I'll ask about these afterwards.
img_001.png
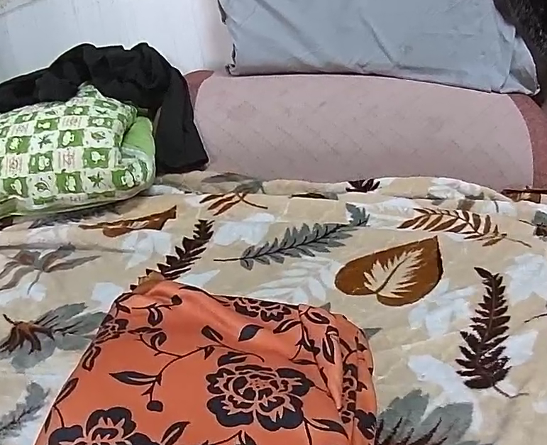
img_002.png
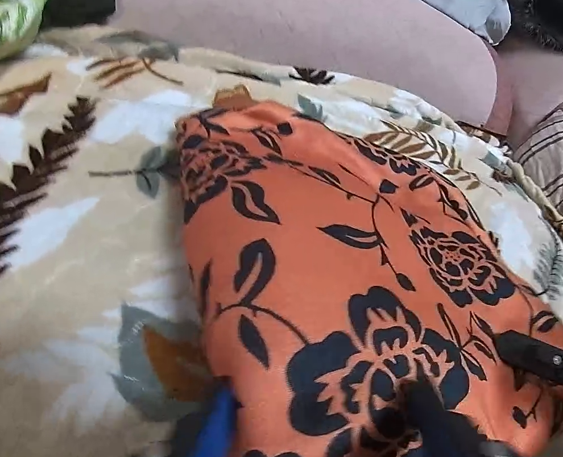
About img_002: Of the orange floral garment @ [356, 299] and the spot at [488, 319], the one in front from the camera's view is the orange floral garment @ [356, 299].
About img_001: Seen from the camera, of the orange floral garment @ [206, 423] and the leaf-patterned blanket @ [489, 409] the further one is the leaf-patterned blanket.
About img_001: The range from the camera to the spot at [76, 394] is 27.2 centimetres.
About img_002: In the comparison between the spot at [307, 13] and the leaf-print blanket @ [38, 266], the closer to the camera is the leaf-print blanket @ [38, 266].
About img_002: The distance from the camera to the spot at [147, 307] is 16.8 centimetres.
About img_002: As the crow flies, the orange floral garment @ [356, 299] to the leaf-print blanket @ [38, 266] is 16.8 centimetres.
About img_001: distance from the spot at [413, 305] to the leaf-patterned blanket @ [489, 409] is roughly 16.3 centimetres
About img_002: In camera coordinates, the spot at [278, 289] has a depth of 12.4 centimetres.
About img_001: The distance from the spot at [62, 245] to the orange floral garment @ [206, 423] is 43.9 centimetres.
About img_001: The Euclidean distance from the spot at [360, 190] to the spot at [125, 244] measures 39.4 centimetres.
